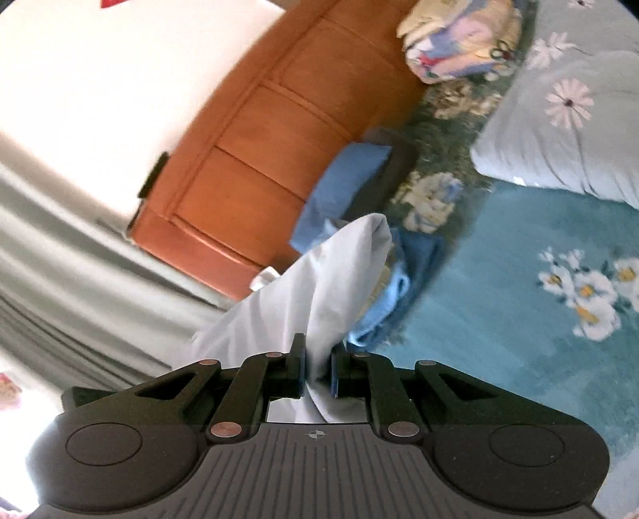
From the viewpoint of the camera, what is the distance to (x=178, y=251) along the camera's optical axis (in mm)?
909

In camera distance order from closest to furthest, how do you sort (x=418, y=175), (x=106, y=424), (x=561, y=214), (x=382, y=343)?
1. (x=106, y=424)
2. (x=561, y=214)
3. (x=382, y=343)
4. (x=418, y=175)

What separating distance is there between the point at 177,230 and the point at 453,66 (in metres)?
1.08

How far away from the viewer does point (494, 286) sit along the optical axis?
46.4 cm

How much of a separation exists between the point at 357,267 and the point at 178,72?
3.611 feet

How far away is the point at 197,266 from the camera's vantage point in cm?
93.6

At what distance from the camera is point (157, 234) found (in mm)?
884

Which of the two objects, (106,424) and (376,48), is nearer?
(106,424)

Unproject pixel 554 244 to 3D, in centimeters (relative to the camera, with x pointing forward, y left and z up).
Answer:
(38.7, -40.3, 5.0)

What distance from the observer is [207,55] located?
80.5cm

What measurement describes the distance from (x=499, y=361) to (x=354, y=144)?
2.436 feet

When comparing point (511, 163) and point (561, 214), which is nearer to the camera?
point (561, 214)

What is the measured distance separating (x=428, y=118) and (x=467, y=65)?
0.25 m

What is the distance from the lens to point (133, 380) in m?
1.08

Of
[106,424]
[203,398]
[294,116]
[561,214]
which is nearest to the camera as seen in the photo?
[106,424]

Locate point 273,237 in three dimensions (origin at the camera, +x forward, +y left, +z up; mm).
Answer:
(968, 139, 116)

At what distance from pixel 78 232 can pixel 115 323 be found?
40.7 cm

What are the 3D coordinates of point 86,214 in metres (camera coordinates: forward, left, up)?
(0.870, 0.867, 0.222)

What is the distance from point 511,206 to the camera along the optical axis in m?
0.49

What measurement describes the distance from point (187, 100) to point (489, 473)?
1140 millimetres

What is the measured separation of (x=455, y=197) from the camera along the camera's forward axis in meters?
0.64

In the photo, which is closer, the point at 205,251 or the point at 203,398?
the point at 203,398

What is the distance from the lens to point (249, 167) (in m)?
0.90
